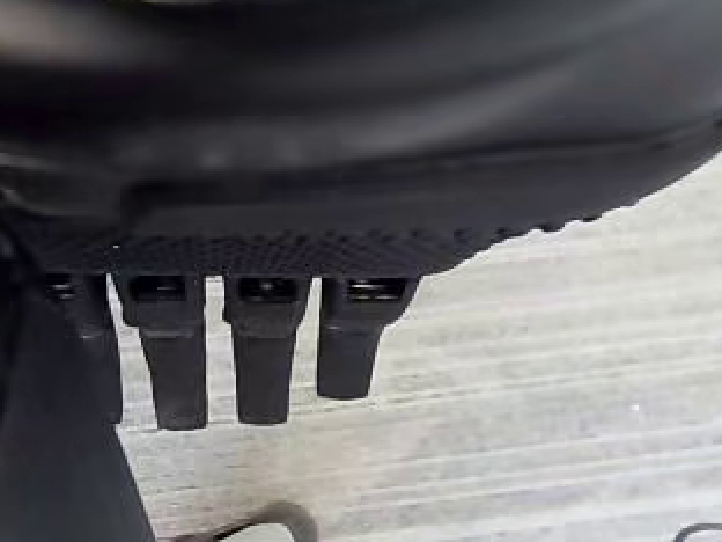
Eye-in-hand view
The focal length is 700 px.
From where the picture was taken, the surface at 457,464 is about 64.7cm away.
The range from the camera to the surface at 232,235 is 8.1cm.
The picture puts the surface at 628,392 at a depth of 69.0cm.
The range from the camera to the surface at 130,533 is 7.0cm.
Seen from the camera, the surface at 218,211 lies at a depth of 7.4cm.
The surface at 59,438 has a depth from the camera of 6.0cm.
